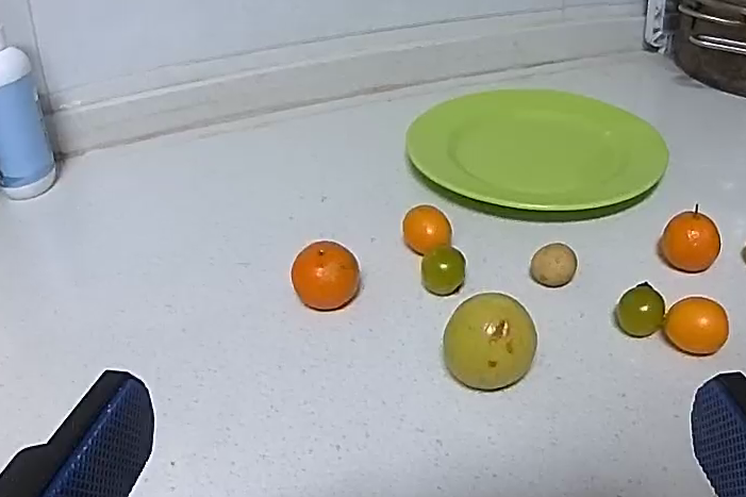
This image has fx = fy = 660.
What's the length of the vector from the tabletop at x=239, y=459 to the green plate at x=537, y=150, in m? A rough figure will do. 0.37 m
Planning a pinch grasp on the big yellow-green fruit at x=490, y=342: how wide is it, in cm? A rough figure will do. 5 cm
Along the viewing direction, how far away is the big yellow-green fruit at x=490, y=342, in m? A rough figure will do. 0.31 m
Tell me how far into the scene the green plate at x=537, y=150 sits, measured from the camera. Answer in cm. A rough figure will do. 56 cm
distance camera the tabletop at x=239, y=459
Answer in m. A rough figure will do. 0.29 m
